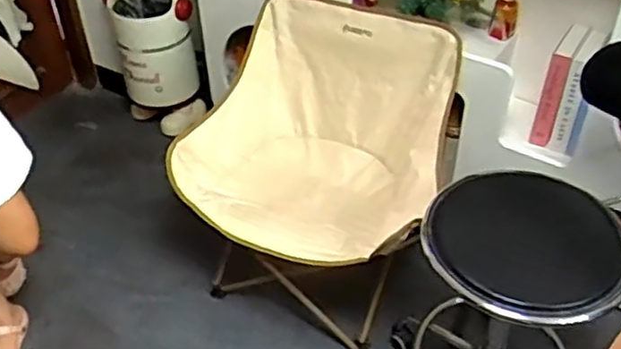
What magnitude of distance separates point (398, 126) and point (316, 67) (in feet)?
0.883

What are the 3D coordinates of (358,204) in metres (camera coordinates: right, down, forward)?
(0.116, 0.073, 1.654)

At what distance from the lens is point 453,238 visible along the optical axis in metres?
1.213

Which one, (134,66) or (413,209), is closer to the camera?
(413,209)

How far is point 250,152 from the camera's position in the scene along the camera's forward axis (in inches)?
69.44

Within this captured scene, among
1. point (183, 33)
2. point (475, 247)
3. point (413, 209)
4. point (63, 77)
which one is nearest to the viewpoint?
point (475, 247)

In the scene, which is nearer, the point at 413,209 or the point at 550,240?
the point at 550,240

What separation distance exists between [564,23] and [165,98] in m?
1.372

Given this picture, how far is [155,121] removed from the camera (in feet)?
8.410

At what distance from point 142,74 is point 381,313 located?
1196 millimetres

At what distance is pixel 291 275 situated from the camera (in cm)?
168.6

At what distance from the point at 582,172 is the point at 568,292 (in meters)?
0.555

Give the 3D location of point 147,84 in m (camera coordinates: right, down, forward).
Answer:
(-0.571, -0.315, 2.389)

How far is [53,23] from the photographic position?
2610 millimetres

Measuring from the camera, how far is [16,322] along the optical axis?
1756 mm

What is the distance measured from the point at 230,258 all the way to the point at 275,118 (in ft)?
1.321

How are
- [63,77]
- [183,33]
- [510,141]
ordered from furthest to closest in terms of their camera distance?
[63,77] → [183,33] → [510,141]

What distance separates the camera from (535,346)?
61.90 inches

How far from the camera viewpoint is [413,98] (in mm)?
1711

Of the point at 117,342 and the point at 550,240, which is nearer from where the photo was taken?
the point at 550,240

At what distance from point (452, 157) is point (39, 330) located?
3.943 feet

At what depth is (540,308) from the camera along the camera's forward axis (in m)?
1.148

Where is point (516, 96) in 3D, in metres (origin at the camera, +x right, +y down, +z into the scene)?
(0.607, -0.231, 1.992)
